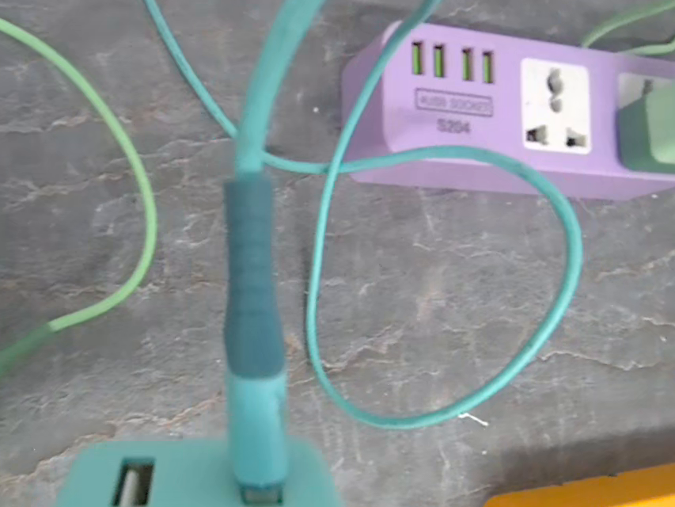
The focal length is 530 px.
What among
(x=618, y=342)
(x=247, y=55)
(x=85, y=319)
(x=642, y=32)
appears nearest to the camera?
(x=85, y=319)

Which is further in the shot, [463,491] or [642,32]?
[642,32]

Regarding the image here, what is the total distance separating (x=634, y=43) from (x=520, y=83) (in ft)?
0.371

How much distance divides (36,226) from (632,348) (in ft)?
0.919

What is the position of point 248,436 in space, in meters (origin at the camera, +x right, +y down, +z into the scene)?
(-0.011, 0.021, 0.063)

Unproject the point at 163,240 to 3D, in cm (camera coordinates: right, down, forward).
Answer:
(-6.7, -0.5, 19.4)

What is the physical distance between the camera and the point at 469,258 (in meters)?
0.260

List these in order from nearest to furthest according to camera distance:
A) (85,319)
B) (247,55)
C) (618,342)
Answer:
(85,319) → (247,55) → (618,342)

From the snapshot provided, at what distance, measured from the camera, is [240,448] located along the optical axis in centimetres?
6.4

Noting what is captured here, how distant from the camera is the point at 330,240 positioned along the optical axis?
0.748ft

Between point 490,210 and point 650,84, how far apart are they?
7.8cm

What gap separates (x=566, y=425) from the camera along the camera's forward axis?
274 mm

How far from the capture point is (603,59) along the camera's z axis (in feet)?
0.864

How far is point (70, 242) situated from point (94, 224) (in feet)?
0.036

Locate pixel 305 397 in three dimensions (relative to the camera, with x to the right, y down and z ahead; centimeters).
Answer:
(-1.4, 5.5, 21.4)

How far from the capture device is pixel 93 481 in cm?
6.4

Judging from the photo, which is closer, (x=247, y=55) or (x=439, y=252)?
(x=247, y=55)

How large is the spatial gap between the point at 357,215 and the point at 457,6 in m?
0.106

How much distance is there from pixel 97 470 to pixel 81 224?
0.135 meters

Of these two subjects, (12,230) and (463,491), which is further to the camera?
(463,491)

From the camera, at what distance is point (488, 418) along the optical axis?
0.254 m

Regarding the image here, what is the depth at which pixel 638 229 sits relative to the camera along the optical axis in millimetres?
309

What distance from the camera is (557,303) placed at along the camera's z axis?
10.58 inches
